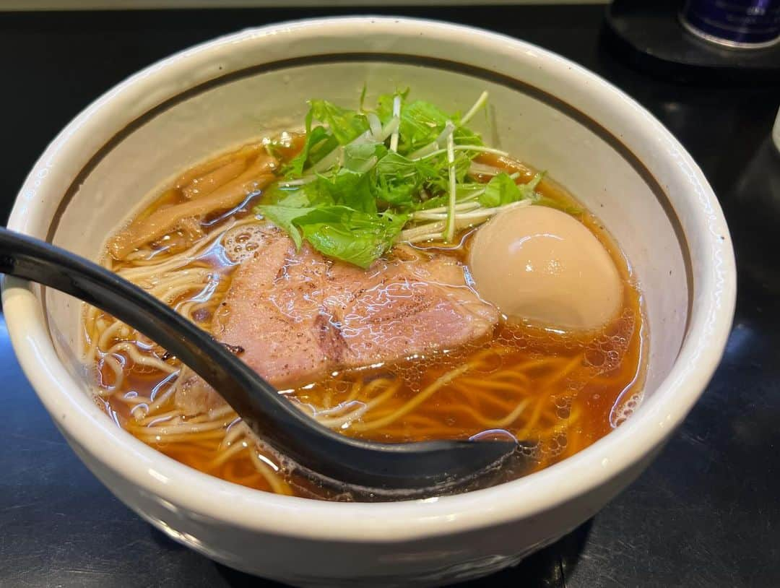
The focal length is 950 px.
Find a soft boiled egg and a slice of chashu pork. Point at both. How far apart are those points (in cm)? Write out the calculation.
Soft boiled egg: at (545, 270), depth ≈ 28.1 cm
Slice of chashu pork: at (337, 314), depth ≈ 28.4 cm
Offset in the image plane ≈ 6.3 cm
Depth offset = 28.4 - 28.1 = 0.3 cm
Straight-line distance = sqrt(offset in the image plane^2 + depth offset^2) = sqrt(6.3^2 + 0.3^2) = 6.3 cm
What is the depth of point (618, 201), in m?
0.30
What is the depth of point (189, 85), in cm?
30.2
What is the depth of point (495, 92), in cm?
31.6
